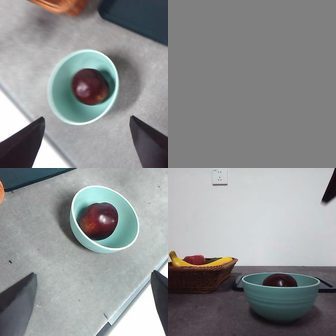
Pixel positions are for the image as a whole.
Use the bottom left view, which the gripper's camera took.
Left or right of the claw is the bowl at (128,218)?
Right.

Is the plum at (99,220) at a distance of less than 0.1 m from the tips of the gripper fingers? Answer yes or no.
No.

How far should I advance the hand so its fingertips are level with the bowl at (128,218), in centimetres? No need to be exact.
26 cm.

